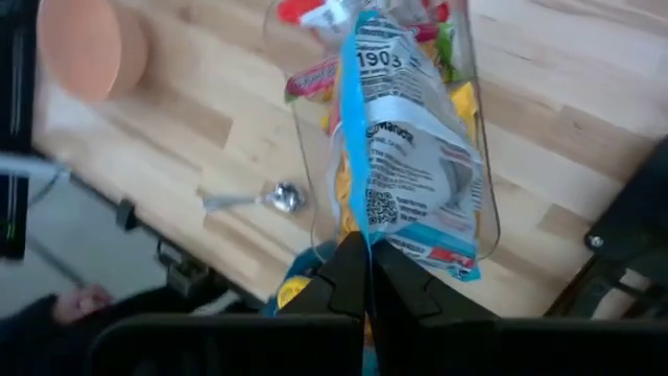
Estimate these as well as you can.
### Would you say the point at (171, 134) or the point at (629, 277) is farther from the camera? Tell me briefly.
The point at (171, 134), I'd say.

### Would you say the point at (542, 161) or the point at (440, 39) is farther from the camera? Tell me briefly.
The point at (542, 161), I'd say.

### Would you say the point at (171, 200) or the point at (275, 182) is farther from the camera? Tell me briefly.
The point at (171, 200), I'd say.

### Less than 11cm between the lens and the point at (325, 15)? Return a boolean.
False

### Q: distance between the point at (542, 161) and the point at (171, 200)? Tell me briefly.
Looks like 50.7cm.

